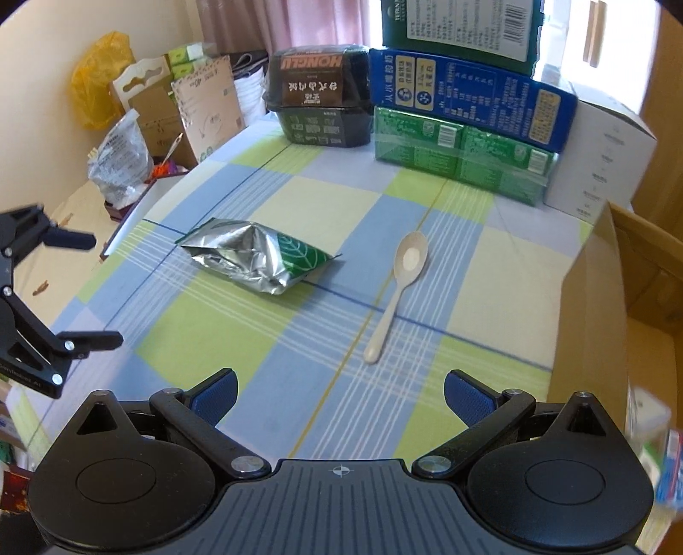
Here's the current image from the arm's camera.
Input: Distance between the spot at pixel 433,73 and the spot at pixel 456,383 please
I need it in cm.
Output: Just about 39.1 cm.
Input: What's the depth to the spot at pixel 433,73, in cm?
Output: 32.8 cm or so.
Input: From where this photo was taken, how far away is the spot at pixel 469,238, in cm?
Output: About 37.1 cm.
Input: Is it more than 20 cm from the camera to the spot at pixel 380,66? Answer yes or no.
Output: yes
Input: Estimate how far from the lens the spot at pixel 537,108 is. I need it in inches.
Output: Its depth is about 11.4 in.
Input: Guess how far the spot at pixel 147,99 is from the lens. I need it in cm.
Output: The camera is 84.6 cm from the spot at pixel 147,99.
